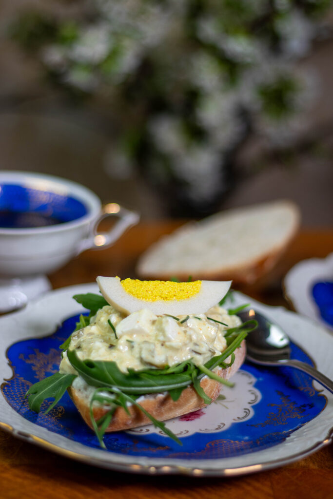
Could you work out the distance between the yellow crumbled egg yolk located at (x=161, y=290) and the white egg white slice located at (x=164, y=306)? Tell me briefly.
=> They're about 8 mm apart.
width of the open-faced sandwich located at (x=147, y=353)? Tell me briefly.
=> Best guess: 76 mm.
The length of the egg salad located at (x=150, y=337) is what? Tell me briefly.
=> I make the egg salad located at (x=150, y=337) about 74 mm.
